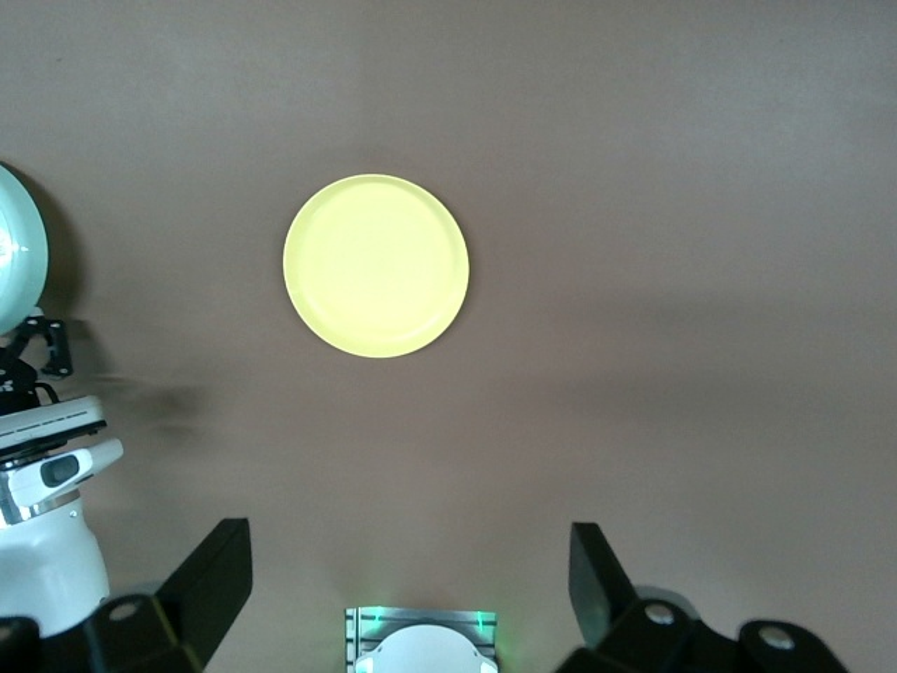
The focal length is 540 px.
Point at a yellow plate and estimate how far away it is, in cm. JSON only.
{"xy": [374, 251], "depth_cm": 54.7}
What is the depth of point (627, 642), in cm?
9.6
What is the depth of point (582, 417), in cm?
60.5
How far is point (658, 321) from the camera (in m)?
0.573
